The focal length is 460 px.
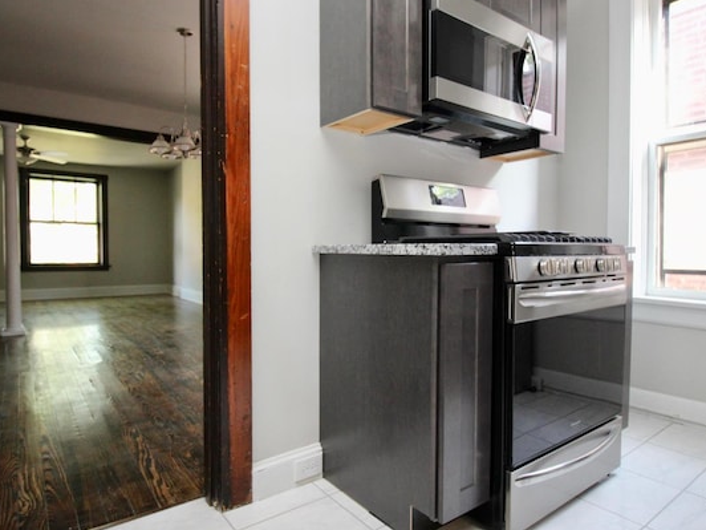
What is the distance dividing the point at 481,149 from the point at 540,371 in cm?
125

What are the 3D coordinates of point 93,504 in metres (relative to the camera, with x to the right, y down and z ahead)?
(-0.89, 0.82, 1.54)

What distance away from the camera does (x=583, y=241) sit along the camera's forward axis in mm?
1600

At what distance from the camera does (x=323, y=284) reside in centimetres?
171

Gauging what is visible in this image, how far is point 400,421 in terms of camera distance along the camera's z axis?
1367 mm

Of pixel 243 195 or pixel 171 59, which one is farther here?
pixel 171 59

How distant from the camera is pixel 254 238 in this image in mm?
1562

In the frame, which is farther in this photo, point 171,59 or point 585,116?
point 171,59

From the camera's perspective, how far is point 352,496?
1563 millimetres

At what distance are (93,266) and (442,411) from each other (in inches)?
353

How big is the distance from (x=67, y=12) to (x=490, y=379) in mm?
4025

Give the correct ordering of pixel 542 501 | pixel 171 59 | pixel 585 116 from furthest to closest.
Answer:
pixel 171 59, pixel 585 116, pixel 542 501

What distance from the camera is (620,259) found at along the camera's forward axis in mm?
1713

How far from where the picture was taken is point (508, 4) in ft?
6.12

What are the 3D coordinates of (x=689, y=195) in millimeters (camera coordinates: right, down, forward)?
(1778, -363, 2417)

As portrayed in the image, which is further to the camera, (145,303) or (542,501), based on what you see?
(145,303)

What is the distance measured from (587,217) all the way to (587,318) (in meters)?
1.34

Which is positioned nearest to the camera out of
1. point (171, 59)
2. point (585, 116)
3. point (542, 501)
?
point (542, 501)

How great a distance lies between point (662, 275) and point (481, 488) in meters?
1.86

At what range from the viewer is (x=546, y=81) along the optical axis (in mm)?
2038

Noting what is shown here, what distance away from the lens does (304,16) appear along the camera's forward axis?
1.69 meters

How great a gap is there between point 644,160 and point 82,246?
8.96m

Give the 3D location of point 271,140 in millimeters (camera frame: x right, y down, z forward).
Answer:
(-285, -434, 1606)
